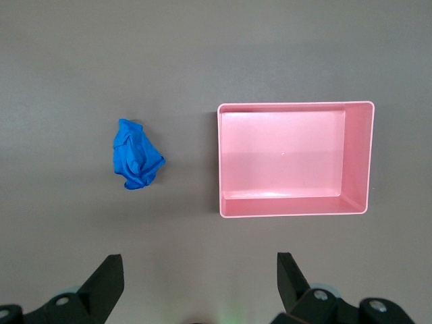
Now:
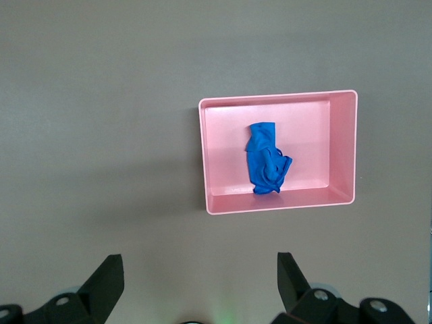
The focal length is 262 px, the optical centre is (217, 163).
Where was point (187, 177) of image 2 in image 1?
[201, 180]
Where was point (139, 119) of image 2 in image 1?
[157, 121]
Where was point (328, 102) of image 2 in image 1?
[344, 112]
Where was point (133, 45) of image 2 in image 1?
[155, 49]
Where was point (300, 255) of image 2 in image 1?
[309, 261]
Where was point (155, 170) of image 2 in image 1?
[170, 171]
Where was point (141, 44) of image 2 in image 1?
[163, 48]
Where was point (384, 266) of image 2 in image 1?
[394, 278]
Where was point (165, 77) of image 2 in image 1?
[184, 81]
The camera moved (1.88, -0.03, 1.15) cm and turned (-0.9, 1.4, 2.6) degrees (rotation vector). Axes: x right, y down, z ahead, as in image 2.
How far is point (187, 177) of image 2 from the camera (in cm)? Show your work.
In image 1: (201, 180)
Lens distortion: small
Without the rotation = (201, 180) rotated by (0.9, -1.4, -2.6) degrees = (195, 177)
Disparity in x = 195 - 187 = 8 px, too small to triangulate
Depth ≈ 62.9 cm
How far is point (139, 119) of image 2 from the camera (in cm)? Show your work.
In image 1: (157, 121)
Lens distortion: small
Without the rotation = (157, 121) rotated by (0.9, -1.4, -2.6) degrees = (148, 119)
Disparity in x = 148 - 139 = 9 px, too small to triangulate
Depth ≈ 60.0 cm
